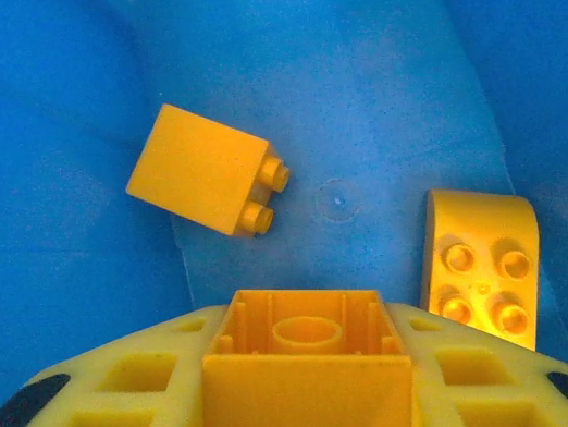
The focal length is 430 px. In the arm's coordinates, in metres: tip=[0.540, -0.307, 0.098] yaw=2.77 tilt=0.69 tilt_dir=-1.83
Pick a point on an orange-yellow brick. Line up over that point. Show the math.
Orange-yellow brick: pixel (309, 358)
Where the gripper would land: (304, 330)
Offset right in the image ~ 0.004 m
Offset up in the image ~ -0.001 m
Image right, in the arm's axes = (cos(yaw), sin(yaw)) = (cos(2.77), sin(2.77)) = (-0.932, 0.363)
Image up, in the arm's axes = (-sin(yaw), cos(yaw)) = (-0.363, -0.932)
Move = offset right * image right + offset up * image up = 0.004 * (-0.932, 0.363) + (-0.001) * (-0.363, -0.932) = (-0.003, 0.002) m
Target = tip + move = (0.540, -0.307) + (-0.003, 0.002) = (0.537, -0.305) m
Length of the move = sqrt((-0.003)**2 + 0.002**2) = 0.004 m
Already lined up (within 0.02 m)? 0.004 < 0.02, so yes
